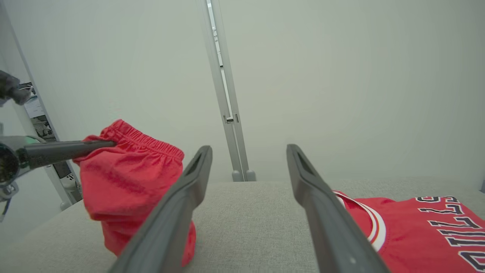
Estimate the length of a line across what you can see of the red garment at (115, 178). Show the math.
Actual span ≈ 10.0 cm
Endpoints: (89, 213), (148, 136)
Span in pixels = √((148 - 89)² + (213 - 136)²) = 97 px
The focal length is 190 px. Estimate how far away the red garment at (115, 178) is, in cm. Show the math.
Depth = focal length × actual span / span in pixels = 190 × 10.0 / 97 = 19.6 cm
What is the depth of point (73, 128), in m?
0.991
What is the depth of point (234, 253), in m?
0.295
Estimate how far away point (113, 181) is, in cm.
19.5
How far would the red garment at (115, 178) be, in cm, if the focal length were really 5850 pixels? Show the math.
Depth = focal length × actual span / span in pixels = 5850 × 10.0 / 97 = 603.1 cm
